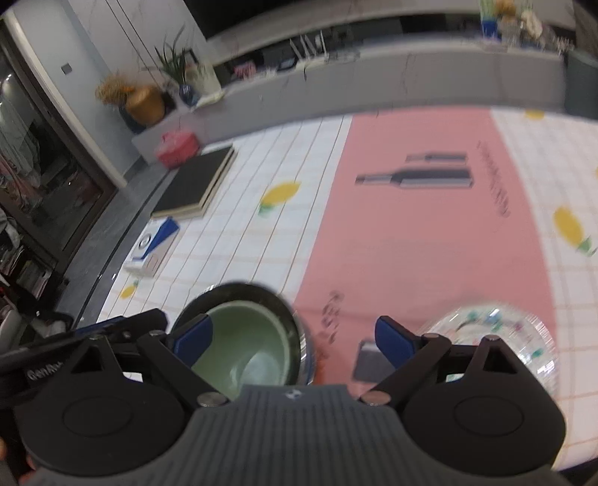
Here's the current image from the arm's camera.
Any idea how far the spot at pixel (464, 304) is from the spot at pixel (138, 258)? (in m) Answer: around 0.503 metres
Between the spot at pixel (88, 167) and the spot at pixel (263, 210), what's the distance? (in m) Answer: around 2.387 metres
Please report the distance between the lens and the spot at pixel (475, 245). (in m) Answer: around 0.274 metres
